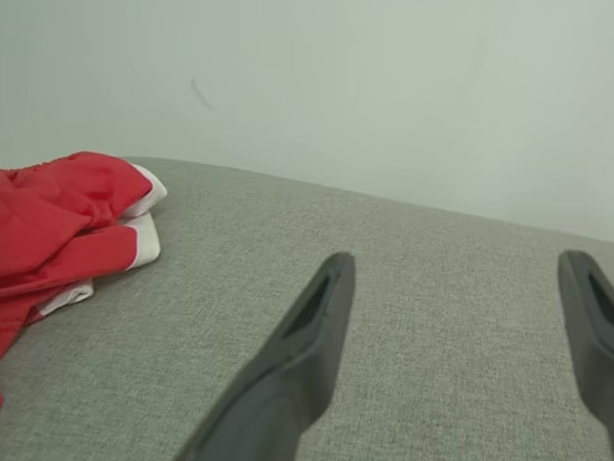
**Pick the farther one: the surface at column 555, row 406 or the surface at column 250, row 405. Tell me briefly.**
The surface at column 555, row 406 is deeper.

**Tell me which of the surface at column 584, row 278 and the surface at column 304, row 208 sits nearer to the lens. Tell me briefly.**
It looks like the surface at column 584, row 278 is nearer.

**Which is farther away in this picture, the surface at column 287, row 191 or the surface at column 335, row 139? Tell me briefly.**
That would be the surface at column 335, row 139.

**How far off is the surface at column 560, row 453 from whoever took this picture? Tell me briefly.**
Its depth is about 211 millimetres.

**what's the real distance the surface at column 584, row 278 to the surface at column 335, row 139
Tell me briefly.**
Close to 540 millimetres.

